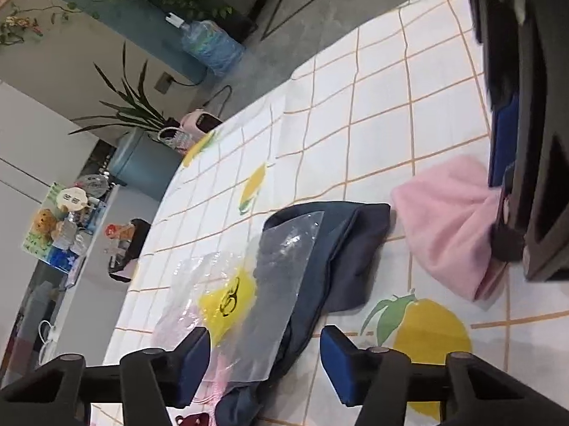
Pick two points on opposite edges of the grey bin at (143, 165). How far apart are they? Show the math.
Actual size: about 22.3 cm
Edge pixels: (130, 188), (155, 141)
Size in pixels = sqrt((155 - 130)^2 + (188 - 141)^2) = 53 px
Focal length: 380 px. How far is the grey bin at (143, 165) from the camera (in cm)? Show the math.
Distance from the camera = focal length * actual size / size in pixels = 380 * 22.3 / 53 = 159.9 cm
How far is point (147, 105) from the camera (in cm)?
179.4
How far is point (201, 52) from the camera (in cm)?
217.8
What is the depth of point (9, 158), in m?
1.487
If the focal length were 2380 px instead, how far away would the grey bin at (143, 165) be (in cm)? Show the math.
Distance from the camera = focal length * actual size / size in pixels = 2380 * 22.3 / 53 = 1001.4 cm
